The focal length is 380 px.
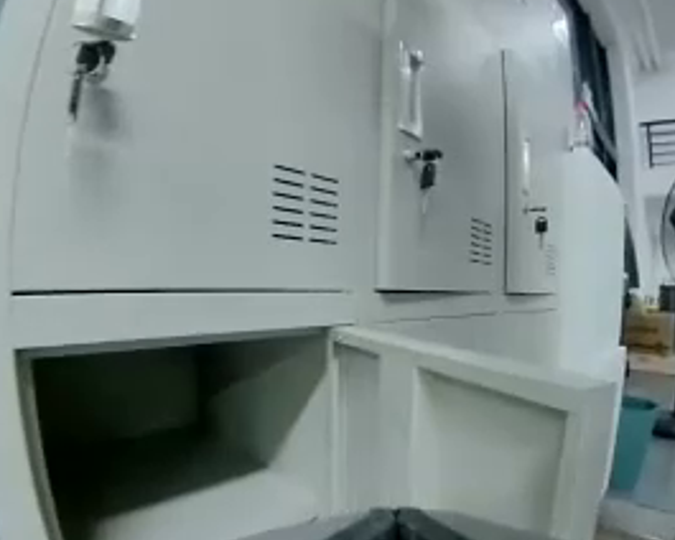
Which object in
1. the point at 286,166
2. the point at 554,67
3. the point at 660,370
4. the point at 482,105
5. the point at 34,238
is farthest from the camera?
the point at 660,370

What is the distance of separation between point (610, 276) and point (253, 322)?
1063mm

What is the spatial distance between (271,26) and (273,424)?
417 millimetres

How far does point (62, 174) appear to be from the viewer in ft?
0.701

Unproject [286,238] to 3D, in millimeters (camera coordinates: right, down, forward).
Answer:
(-42, -26, 318)

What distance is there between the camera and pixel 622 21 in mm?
4156

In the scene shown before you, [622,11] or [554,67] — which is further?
[622,11]

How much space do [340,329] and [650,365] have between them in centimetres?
389.6

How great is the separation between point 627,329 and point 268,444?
175.78 inches

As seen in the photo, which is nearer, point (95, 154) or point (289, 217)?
point (95, 154)

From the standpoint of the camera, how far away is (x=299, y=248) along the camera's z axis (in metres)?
0.326

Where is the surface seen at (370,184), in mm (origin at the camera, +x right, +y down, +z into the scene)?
(32, -85, 383)

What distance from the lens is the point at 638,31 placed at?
427.1 centimetres

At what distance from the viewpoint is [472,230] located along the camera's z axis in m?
0.503

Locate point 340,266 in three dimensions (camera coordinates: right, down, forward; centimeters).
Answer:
(0.2, -0.4, 35.3)

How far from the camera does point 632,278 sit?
6.502ft

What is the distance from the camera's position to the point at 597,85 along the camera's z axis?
13.498 ft

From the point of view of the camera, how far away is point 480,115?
1.735 ft

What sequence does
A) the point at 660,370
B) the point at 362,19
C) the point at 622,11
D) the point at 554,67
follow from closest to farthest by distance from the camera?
the point at 362,19 → the point at 554,67 → the point at 660,370 → the point at 622,11

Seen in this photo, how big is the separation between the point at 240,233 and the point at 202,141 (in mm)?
72

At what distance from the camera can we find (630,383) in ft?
7.887

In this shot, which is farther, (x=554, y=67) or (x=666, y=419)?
(x=666, y=419)

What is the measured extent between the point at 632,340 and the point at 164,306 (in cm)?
466.5
